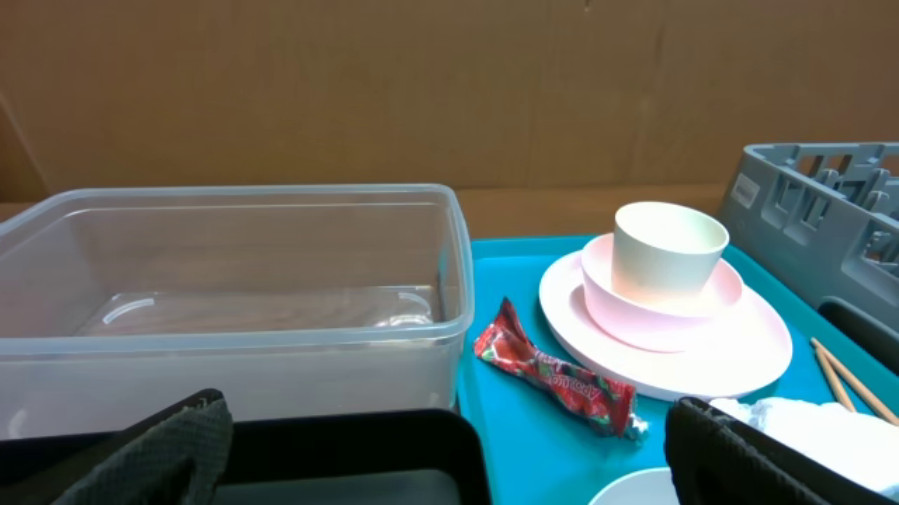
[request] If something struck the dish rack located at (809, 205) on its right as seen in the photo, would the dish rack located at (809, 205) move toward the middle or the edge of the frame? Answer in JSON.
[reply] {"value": "the middle"}
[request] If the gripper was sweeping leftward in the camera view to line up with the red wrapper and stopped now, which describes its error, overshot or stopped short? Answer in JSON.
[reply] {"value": "overshot"}
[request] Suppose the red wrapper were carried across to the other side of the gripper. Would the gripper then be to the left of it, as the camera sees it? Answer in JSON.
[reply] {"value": "no"}
